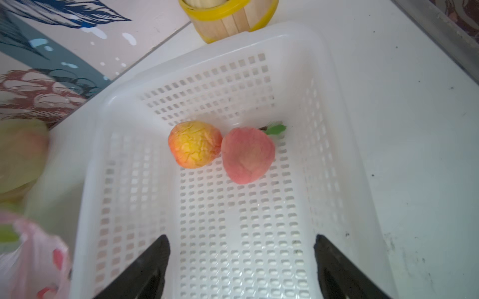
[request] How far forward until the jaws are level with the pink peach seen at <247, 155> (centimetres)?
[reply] About 9.8 cm, forward only.
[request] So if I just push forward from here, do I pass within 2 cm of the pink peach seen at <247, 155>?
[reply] yes
